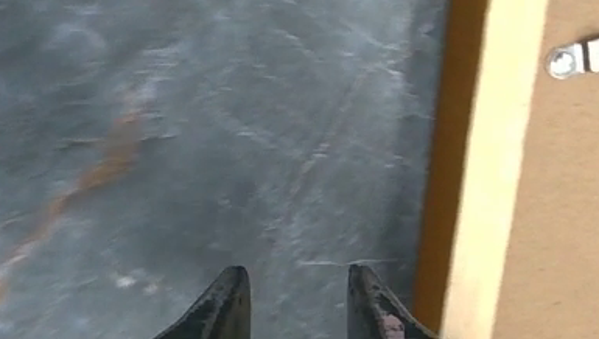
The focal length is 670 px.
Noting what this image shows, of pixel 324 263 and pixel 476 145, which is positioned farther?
pixel 324 263

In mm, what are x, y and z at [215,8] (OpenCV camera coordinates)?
(-19, -36, 154)

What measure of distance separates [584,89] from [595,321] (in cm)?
7.1

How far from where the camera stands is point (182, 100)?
15.9 cm

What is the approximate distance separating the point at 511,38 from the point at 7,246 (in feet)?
0.42

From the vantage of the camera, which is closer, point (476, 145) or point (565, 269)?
point (476, 145)

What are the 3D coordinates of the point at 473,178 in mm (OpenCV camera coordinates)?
(41, 2, 160)

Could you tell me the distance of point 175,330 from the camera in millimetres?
102

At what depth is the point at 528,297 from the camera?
18.6 centimetres

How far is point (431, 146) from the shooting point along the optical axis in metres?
0.18

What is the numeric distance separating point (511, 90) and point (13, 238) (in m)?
0.12

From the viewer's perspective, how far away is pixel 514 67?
153 millimetres

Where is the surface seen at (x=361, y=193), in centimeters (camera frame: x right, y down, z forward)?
(1.6, 0.6, 17.6)

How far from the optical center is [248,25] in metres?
0.16

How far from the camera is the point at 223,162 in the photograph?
166 mm

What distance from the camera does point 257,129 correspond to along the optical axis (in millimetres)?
165

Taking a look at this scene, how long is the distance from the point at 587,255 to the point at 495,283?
0.03 m

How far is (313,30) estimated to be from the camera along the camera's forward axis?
161 mm

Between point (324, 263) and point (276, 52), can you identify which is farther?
point (324, 263)

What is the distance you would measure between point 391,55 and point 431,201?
0.04 m
